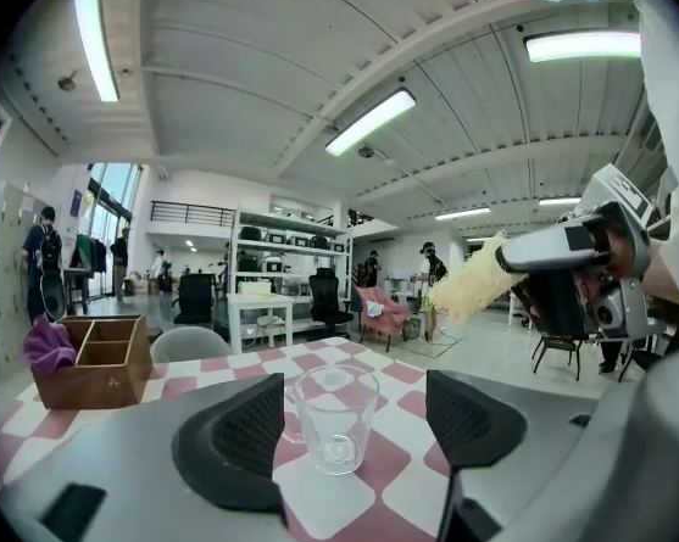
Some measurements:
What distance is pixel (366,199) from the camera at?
3.93 m
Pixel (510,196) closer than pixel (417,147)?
no
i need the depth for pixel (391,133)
2.08 m
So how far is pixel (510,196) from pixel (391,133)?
2.97 m
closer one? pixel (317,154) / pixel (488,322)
pixel (317,154)
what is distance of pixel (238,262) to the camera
2.33 m
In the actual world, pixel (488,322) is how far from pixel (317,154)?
5.45 m
